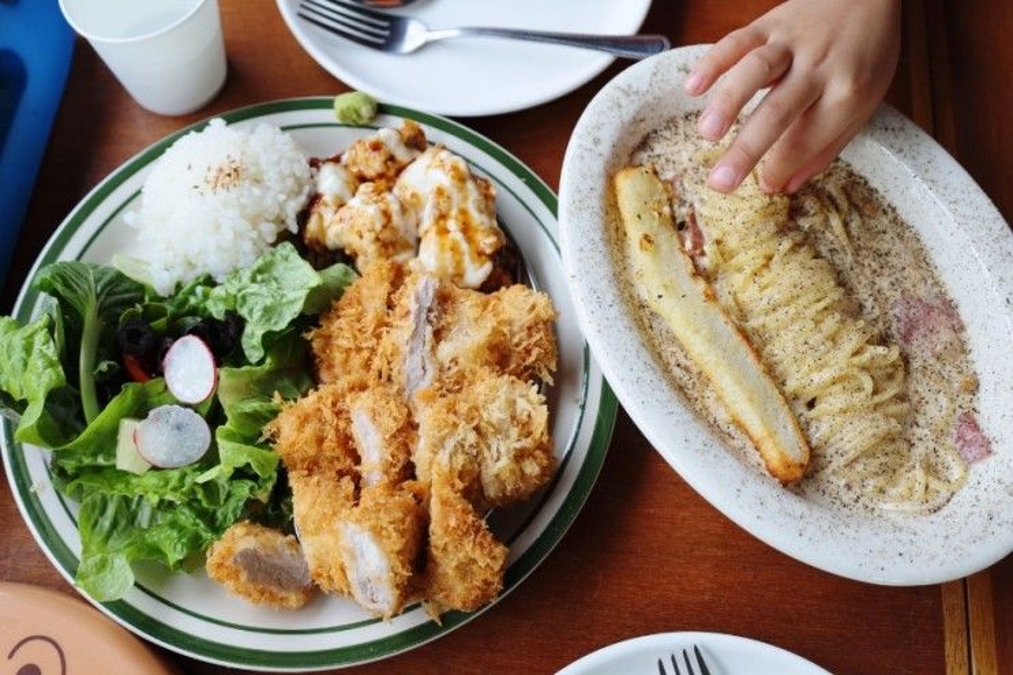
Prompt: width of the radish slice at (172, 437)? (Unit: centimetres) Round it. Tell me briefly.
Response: Maybe 3 cm.

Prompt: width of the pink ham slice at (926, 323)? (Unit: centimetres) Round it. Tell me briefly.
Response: Maybe 3 cm.

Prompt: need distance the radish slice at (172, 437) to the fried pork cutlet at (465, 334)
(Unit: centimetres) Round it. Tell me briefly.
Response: About 14 cm, straight-line.

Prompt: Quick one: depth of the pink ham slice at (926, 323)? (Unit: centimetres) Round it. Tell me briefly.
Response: Approximately 63 cm.

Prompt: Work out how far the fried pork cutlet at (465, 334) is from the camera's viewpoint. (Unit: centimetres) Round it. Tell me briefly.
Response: About 64 cm.

